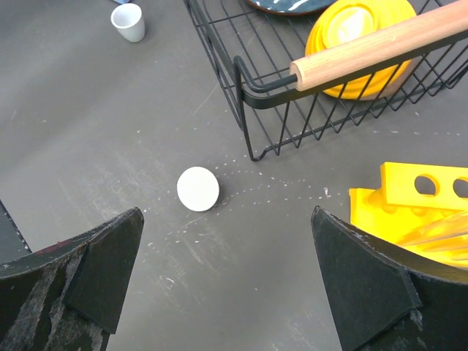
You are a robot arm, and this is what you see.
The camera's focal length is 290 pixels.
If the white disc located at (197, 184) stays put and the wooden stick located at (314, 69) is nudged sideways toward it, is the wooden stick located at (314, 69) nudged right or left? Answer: Left
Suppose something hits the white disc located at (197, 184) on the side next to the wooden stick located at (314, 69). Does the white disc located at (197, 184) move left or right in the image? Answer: Left
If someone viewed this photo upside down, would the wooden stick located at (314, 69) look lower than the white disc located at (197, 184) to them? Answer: Yes
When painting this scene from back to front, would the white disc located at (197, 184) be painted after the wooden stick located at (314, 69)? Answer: No
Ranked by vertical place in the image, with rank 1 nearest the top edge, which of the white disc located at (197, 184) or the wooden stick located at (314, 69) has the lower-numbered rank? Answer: The wooden stick
